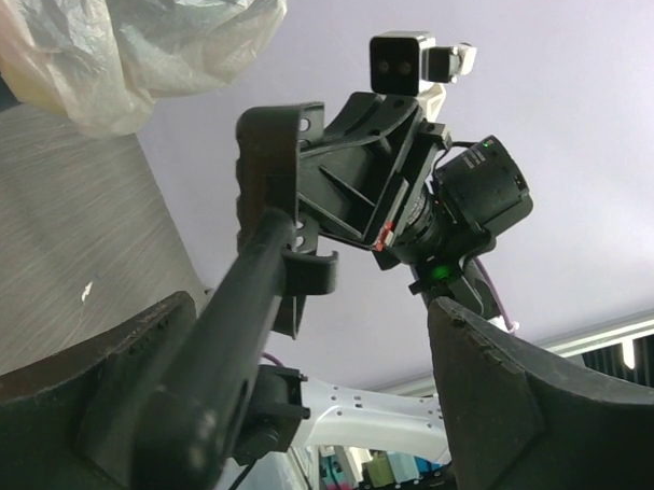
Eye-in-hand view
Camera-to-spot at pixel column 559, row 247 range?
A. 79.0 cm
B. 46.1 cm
A. 79.0 cm
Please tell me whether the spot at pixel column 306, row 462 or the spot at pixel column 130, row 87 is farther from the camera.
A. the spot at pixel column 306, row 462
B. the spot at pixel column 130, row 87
A. the spot at pixel column 306, row 462
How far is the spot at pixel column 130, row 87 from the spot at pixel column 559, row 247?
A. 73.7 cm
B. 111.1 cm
A. 73.7 cm
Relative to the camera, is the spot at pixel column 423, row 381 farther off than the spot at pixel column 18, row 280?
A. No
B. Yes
B. Yes
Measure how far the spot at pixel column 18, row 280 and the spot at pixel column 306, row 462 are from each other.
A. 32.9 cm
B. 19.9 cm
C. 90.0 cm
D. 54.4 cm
C. 90.0 cm
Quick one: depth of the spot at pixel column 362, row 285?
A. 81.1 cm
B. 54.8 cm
A. 81.1 cm
